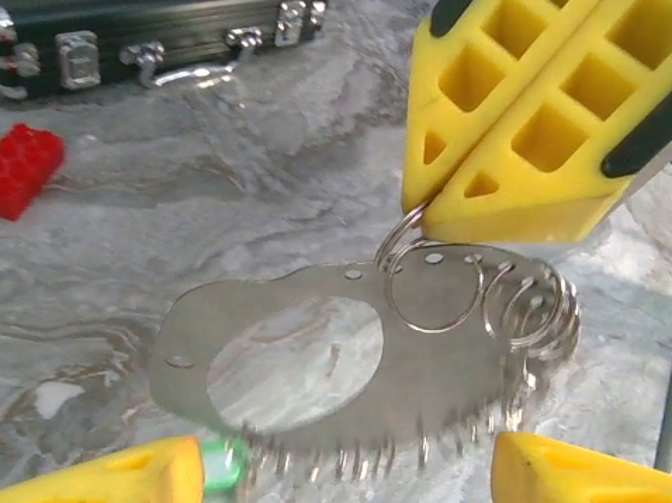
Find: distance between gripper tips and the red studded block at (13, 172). 32.1 cm
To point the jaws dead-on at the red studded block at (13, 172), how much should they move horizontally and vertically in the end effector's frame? 20.0 cm left and 2.4 cm down
